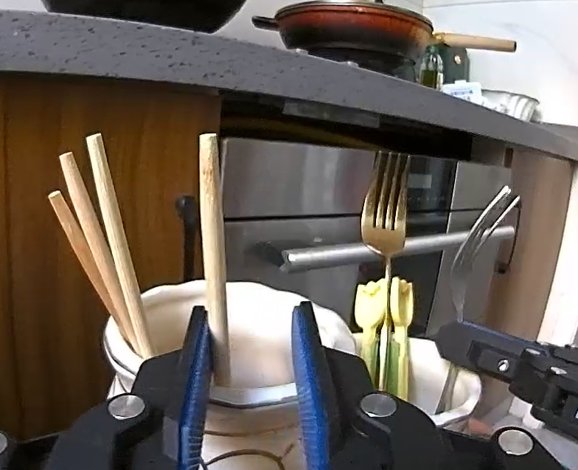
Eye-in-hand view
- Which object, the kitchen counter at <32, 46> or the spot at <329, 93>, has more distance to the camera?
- the spot at <329, 93>
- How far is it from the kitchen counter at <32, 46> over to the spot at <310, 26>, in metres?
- approx. 0.627 metres
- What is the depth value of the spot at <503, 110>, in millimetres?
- approx. 946 millimetres
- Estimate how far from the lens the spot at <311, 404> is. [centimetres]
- approx. 9.2 centimetres
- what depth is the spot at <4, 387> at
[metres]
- approx. 0.325 metres
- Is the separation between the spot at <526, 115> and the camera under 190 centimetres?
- yes
